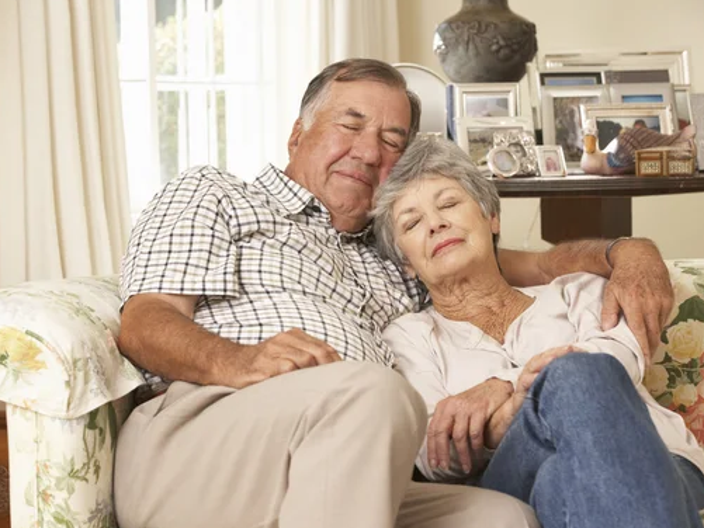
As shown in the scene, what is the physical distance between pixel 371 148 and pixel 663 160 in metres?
0.87

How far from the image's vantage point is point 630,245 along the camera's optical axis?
6.65 feet

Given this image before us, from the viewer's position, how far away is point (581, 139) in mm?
3091

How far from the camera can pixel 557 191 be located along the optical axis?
266cm

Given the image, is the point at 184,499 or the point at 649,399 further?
the point at 649,399

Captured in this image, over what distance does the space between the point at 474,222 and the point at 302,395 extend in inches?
26.0

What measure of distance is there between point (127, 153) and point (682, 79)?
2317 mm

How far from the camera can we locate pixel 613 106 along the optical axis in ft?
9.97

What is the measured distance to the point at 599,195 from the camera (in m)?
2.73

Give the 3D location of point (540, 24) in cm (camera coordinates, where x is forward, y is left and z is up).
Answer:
(467, -77, 97)

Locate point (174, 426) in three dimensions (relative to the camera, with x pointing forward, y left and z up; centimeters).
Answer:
(157, 24, -22)

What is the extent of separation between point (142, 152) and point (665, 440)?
8.20 feet

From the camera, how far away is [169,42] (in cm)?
395

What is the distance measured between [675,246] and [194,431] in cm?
358

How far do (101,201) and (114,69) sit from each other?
42 centimetres

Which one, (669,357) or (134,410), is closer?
(134,410)

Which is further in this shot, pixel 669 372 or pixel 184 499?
pixel 669 372

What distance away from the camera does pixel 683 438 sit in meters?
1.79

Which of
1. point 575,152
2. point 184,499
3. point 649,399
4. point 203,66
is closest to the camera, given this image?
point 184,499

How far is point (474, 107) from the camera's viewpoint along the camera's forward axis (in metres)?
3.04

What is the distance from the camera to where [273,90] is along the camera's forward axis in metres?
4.19

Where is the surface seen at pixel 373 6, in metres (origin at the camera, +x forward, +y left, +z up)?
(4.45, -0.08, 1.00)

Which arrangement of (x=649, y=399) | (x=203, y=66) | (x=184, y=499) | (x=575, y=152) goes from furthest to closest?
1. (x=203, y=66)
2. (x=575, y=152)
3. (x=649, y=399)
4. (x=184, y=499)
